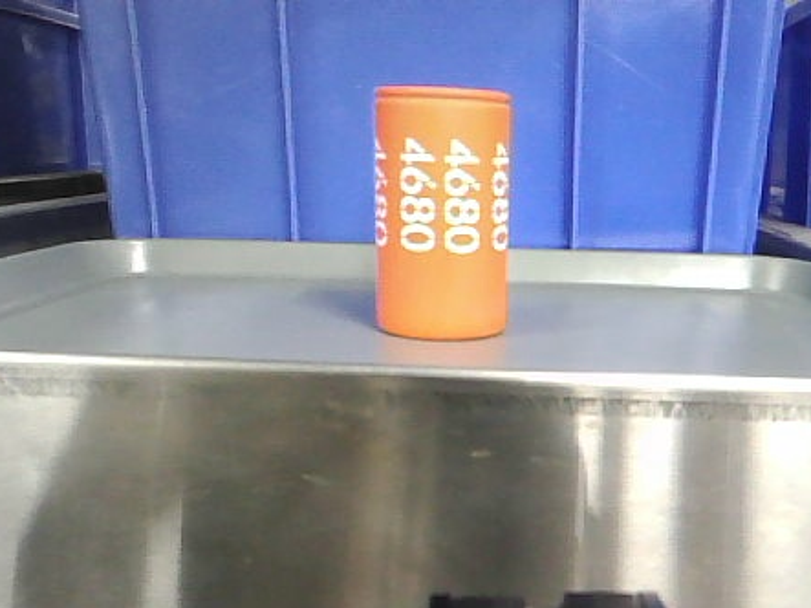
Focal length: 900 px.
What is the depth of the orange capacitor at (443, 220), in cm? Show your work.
True size ≈ 8.2 cm
Endpoints: (443, 86), (443, 337)
Size in the image = 337 − 86 = 251 px
Distance = focal length × true size ÷ size in the image = 900 × 8.2 ÷ 251 = 29.4 cm
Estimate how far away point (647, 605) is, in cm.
10.8
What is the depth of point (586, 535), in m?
0.218
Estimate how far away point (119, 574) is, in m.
0.214
